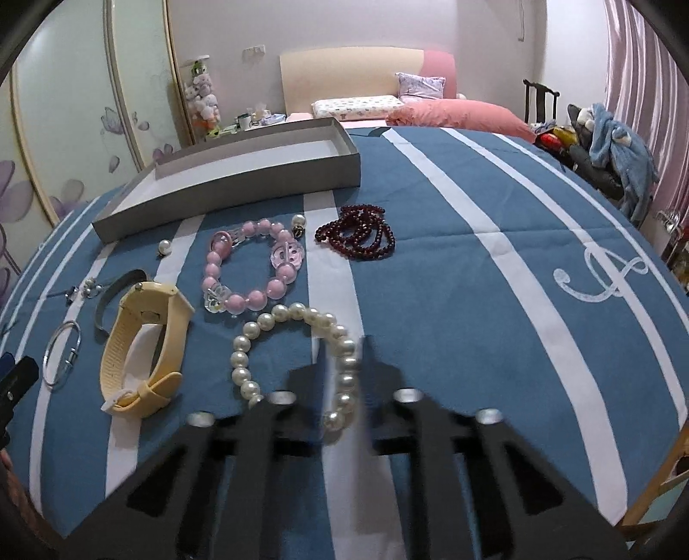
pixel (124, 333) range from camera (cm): 11.8
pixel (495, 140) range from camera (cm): 39.8
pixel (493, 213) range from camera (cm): 21.1
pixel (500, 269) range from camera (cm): 16.2
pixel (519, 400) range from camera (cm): 10.0
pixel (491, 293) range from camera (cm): 14.8
